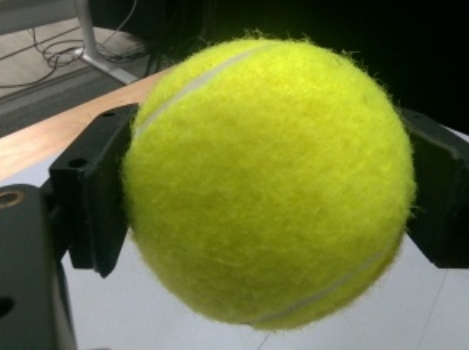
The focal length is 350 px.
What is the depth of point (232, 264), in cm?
7.4
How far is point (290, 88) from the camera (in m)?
0.07
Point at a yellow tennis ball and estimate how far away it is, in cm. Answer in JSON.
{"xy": [268, 182], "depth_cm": 7.0}
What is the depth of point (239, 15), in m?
1.52
